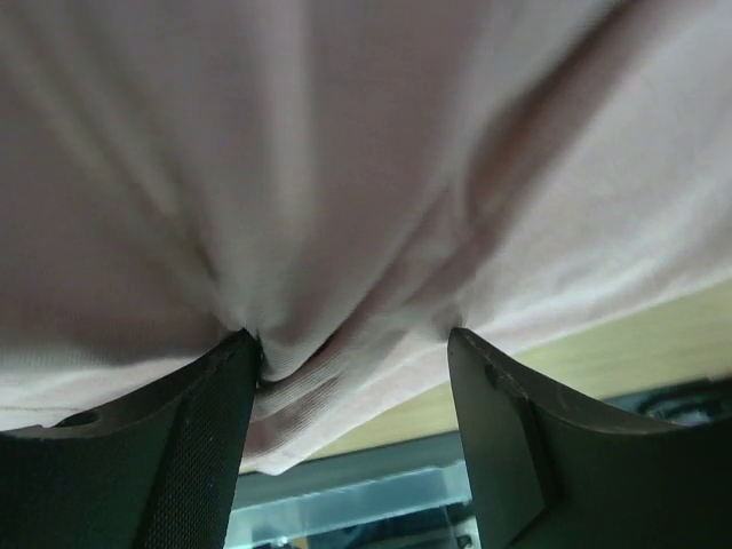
Input: What distance separates the surface at (670, 36) from the camera?
Options: 3.7 cm | 12.7 cm | 8.4 cm | 5.6 cm
Output: 8.4 cm
Input: In this photo, does the surface at (507, 100) lie less than 23 cm from the point the shot was taken from?
Options: No | Yes
Output: Yes
Input: For the log: distance between the surface at (337, 39) and the surface at (670, 36)?
Options: 65.6 cm | 13.9 cm | 6.4 cm | 30.2 cm
Output: 6.4 cm
Input: 3 cm — is the surface at (98, 80) closer than that to the camera?
Options: Yes | No
Output: No
Input: Where along the depth axis is the surface at (637, 311), counting from the camera?
Options: 13.9 cm | 29.8 cm | 20.4 cm | 9.5 cm
Output: 20.4 cm
Input: Please estimate how far the surface at (412, 100) lies from the surface at (637, 311).
Options: 31.5 cm | 17.3 cm
Output: 17.3 cm
Input: Hey, which is nearer the camera, the surface at (337, 39) or the surface at (491, 206)?
Options: the surface at (491, 206) | the surface at (337, 39)
Output: the surface at (337, 39)
